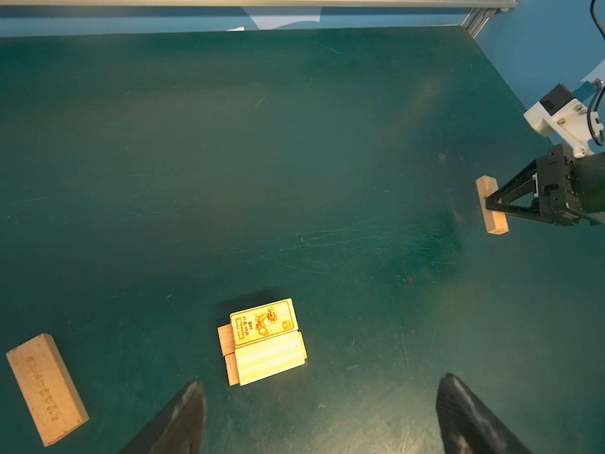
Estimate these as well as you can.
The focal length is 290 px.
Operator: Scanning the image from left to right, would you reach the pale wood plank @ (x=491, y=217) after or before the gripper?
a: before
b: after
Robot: b
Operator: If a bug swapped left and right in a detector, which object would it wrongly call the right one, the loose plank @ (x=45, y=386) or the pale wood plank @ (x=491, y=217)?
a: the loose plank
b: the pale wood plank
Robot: a
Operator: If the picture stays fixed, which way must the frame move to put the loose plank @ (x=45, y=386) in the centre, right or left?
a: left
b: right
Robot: a
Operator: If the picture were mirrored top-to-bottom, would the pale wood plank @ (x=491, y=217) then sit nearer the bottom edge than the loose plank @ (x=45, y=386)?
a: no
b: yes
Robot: b
